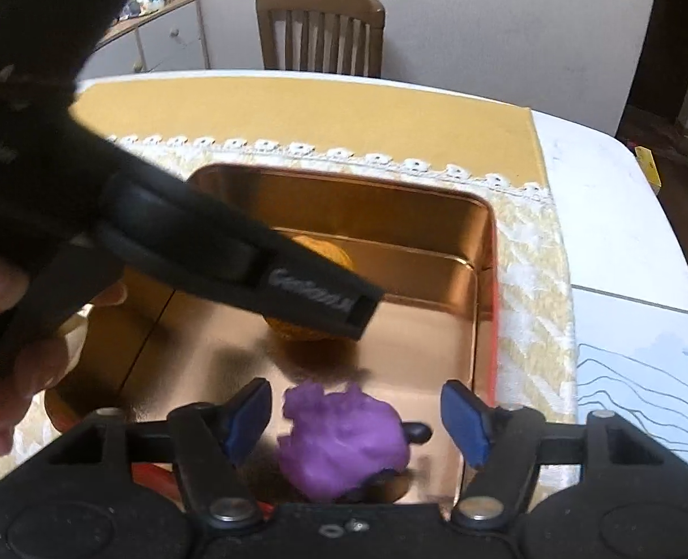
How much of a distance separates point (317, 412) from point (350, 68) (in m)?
1.066

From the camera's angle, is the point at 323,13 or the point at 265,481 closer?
the point at 265,481

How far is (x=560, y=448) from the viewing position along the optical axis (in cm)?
8.0

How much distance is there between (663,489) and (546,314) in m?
0.209

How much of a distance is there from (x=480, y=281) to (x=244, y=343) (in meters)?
0.138

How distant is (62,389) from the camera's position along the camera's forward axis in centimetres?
15.7

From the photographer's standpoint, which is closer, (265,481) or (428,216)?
(265,481)

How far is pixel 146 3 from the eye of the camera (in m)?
0.865

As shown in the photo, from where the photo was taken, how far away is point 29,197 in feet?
0.217

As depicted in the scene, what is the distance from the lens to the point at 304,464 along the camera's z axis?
0.129 meters

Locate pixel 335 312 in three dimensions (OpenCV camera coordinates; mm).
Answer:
(-2, 9, 113)

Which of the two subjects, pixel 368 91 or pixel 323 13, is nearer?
pixel 368 91

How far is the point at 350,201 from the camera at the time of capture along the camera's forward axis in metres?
0.251

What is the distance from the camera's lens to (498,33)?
0.933 meters

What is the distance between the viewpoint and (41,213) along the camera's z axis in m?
0.070

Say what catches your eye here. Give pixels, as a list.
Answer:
- orange (330,254)

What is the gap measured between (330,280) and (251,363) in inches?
5.32

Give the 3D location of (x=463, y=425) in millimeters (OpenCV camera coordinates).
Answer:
(32, 40, 107)
